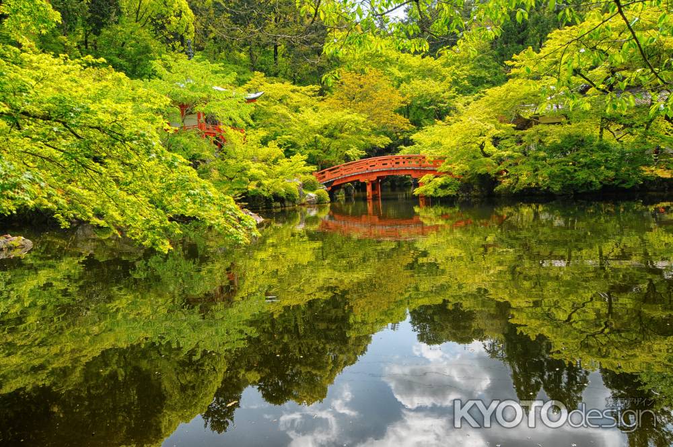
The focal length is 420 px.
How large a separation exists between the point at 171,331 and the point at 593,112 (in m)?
16.4

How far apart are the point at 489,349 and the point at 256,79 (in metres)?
23.3

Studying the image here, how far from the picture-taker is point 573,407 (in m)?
2.65

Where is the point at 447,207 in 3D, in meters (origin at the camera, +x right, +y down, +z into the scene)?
(4.83, -0.71, 18.12)

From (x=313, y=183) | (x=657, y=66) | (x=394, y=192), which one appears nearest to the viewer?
(x=657, y=66)

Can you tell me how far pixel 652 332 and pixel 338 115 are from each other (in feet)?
68.8

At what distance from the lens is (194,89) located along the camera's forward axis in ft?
48.8

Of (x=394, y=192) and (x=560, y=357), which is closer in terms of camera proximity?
(x=560, y=357)

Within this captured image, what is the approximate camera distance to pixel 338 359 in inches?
141

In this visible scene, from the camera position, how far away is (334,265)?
6.96 m

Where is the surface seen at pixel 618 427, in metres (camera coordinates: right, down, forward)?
(1.63, 1.17, 2.41)

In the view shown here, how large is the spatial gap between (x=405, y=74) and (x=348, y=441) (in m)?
30.4

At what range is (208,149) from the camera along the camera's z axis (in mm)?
16172

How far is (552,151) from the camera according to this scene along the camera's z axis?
677 inches

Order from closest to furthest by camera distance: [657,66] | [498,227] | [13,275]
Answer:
[13,275] → [498,227] → [657,66]

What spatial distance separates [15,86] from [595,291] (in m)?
6.21

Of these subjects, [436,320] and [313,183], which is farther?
[313,183]

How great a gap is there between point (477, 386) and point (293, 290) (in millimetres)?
2974

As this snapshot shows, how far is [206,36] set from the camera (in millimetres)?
28469

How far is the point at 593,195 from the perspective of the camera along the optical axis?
18234 mm

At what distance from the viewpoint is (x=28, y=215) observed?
47.1 ft

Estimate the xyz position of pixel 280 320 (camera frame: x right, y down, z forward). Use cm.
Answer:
(-58, 101, 439)

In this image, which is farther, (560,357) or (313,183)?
(313,183)
